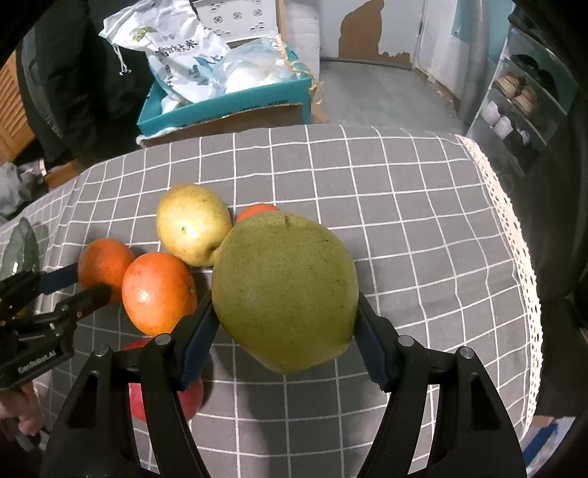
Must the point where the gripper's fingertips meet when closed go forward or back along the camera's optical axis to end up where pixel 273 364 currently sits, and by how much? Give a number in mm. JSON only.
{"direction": "back", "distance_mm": 39}

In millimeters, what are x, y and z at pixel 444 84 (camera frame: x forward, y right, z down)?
(947, 1052, -1006)

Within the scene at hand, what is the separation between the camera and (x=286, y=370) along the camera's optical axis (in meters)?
0.09

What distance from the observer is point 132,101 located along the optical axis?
1.365 ft

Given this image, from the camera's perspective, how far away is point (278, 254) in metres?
0.09

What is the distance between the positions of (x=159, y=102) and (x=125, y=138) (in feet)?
0.94

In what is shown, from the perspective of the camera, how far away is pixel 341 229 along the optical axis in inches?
7.97

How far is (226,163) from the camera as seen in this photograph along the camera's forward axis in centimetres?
22.8

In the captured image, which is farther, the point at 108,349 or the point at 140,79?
the point at 140,79

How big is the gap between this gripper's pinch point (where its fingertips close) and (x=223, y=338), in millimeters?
79

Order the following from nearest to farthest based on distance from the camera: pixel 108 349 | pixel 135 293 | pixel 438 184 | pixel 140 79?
pixel 108 349
pixel 135 293
pixel 438 184
pixel 140 79

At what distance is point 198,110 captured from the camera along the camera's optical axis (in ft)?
1.14

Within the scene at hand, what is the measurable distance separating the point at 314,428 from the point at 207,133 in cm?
47.7

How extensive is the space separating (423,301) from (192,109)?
44.4 centimetres

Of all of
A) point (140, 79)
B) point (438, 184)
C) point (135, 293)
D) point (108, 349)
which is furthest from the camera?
point (140, 79)

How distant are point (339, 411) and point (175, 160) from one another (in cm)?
29.7

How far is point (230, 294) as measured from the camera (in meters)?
0.09

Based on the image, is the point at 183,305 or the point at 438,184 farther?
the point at 438,184

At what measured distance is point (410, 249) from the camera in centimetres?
18.6

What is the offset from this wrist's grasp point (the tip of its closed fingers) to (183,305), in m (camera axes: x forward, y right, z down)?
(0.011, -0.070, 0.010)

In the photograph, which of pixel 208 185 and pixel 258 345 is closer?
pixel 258 345

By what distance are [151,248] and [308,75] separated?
385 mm

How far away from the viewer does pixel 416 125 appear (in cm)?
81.0

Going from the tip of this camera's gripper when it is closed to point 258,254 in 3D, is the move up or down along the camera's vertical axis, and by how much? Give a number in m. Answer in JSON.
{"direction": "up", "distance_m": 0.030}

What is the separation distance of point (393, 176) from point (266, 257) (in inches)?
7.36

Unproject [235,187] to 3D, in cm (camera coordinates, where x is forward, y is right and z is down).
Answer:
(22.4, -5.0, -5.2)

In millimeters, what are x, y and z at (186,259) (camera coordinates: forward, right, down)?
(154, -72, 16)
